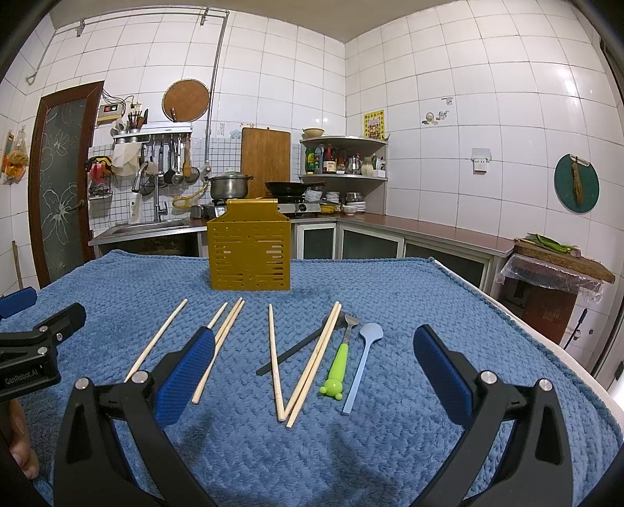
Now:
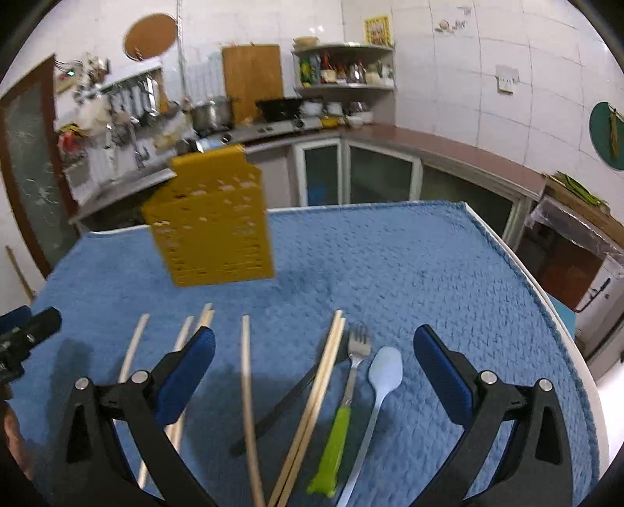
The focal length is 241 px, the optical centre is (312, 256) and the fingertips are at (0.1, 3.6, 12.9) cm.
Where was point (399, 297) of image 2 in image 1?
[379, 303]
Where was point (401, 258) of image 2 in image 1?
[381, 286]
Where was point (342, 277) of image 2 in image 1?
[338, 293]
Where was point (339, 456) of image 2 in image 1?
[342, 373]
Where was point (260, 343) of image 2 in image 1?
[280, 319]
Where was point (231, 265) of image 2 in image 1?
[261, 276]
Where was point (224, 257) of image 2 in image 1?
[256, 269]
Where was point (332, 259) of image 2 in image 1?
[331, 285]
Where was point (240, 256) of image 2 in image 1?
[268, 270]
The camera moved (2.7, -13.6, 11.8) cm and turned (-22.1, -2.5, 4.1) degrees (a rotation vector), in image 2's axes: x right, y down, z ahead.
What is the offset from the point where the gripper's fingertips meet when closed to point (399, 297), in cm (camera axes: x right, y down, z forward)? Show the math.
Same point in image 1: (379, 303)
Lens distortion: small
Without the rotation = (379, 303) rotated by (22.1, 2.5, -4.1) degrees = (391, 203)
Disparity in y = 203 - 297 = -94 px
Pixels from centre = 203 - 256 = -53 px
Depth = (focal length * move down - pixels from centre * move ahead) / disparity = (241 * (-13.6) - (-53) * 11.8) / (-94) = (-3277.6 - (-625.4)) / (-94) = -2652.2 / (-94) = 28.2 cm
Right of the camera ~ 10.9 cm
Down from the camera ~ 5.1 cm
Offset = (right, down, depth) - fingertips = (10.9, 5.1, 28.2) - (0.1, 3.6, 12.9) = (10.8, 1.5, 15.3) cm
If I closed now, would that point be between the fingertips? no
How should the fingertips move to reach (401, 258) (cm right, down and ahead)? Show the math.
Same point in image 1: (381, 286)
Lens distortion: small
Without the rotation = (381, 286) rotated by (22.1, 2.5, -4.1) degrees = (394, 185)
Disparity in y = 185 - 258 = -73 px
Pixels from centre = 185 - 256 = -71 px
Depth = (focal length * move down - pixels from centre * move ahead) / disparity = (241 * (-13.6) - (-71) * 11.8) / (-73) = (-3277.6 - (-837.8)) / (-73) = -2439.8 / (-73) = 33.4 cm
Right of the camera ~ 12.9 cm
Down from the camera ~ 0.4 cm
Offset = (right, down, depth) - fingertips = (12.9, 0.4, 33.4) - (0.1, 3.6, 12.9) = (12.8, -3.2, 20.5) cm
If I closed now, would that point be between the fingertips? no
